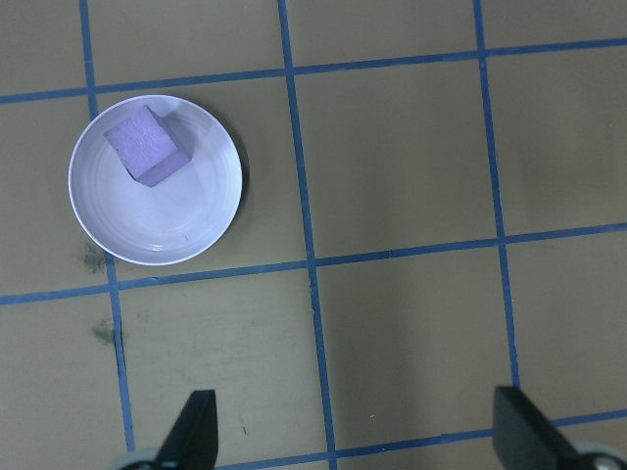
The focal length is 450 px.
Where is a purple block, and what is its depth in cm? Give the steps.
Pixel: (149, 151)
Endpoints: (127, 119), (167, 176)
Span in pixels = sqrt((167 - 127)^2 + (176 - 119)^2) = 70 px
Physical span: about 7.6 cm
Distance from the camera = focal length * physical span / span in pixels = 450 * 7.6 / 70 = 48.9 cm
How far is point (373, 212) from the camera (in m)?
0.564
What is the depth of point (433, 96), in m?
0.570
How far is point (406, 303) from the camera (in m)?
0.565
